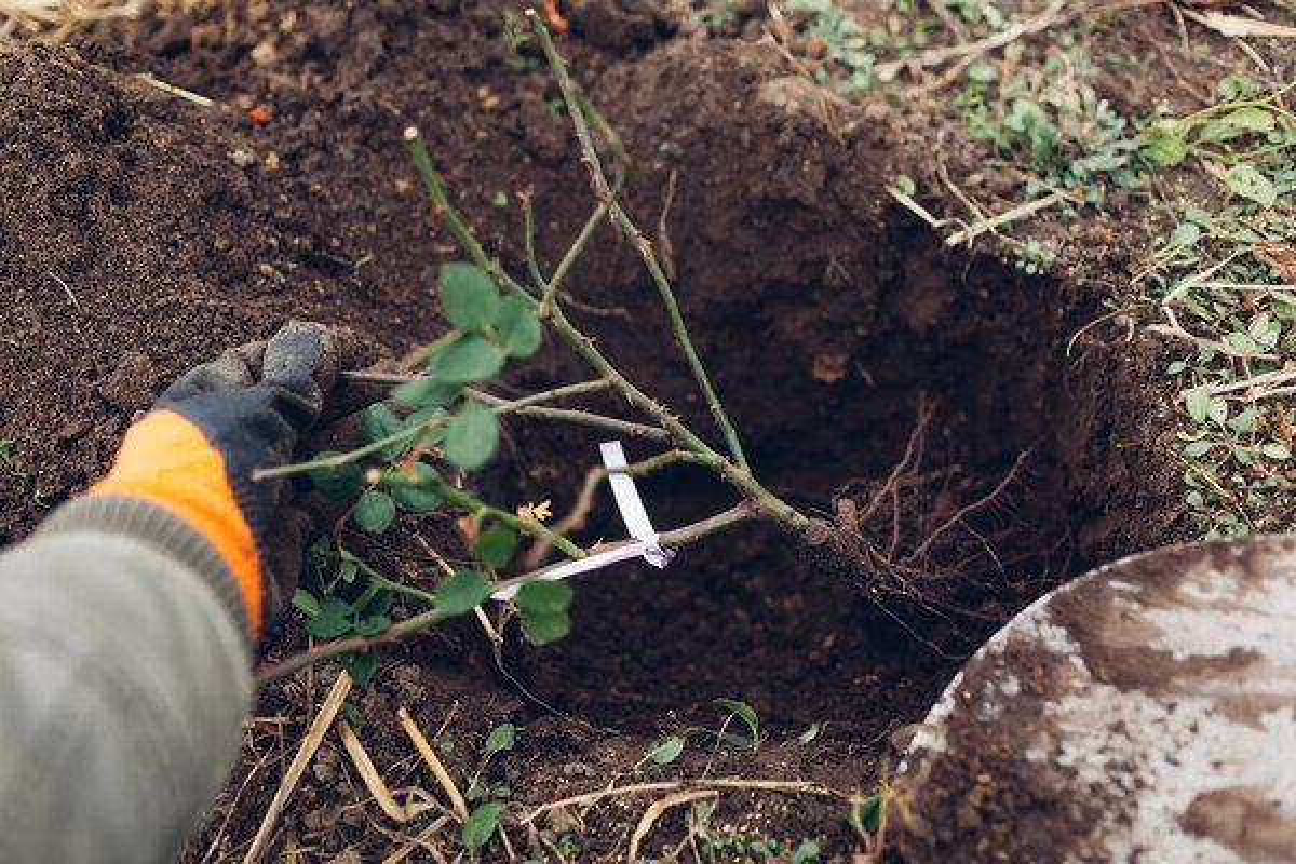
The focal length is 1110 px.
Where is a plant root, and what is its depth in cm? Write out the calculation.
Location: (936, 545)
Endpoints: (813, 519), (1057, 575)
Apparent span = sqrt((1057 - 813)^2 + (575 - 519)^2) = 250 px
Actual span: about 17.3 cm
Distance from the camera = focal length * actual span / apparent span = 1110 * 17.3 / 250 = 76.8 cm
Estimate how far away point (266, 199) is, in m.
0.761
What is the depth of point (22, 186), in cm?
67.3
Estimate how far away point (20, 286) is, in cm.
66.8
